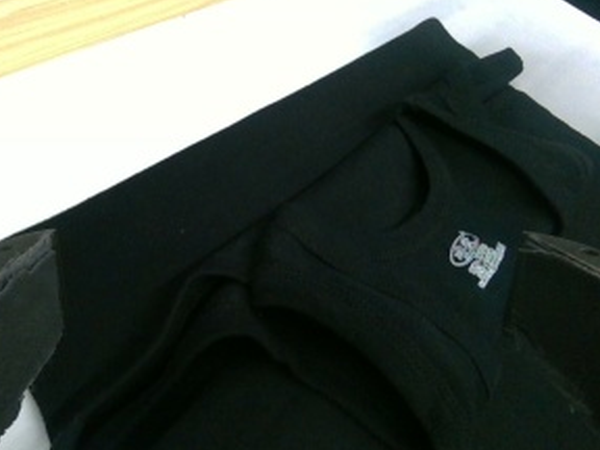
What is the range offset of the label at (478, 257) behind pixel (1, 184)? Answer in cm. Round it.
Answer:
7
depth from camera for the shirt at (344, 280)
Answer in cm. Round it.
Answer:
22
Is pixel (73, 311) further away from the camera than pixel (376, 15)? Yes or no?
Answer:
No.
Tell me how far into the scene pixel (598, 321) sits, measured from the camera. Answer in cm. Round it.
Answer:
8
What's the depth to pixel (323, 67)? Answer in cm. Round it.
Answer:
31
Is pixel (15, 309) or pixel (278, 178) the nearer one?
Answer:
pixel (15, 309)
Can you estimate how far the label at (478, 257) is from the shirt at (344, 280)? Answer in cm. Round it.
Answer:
8
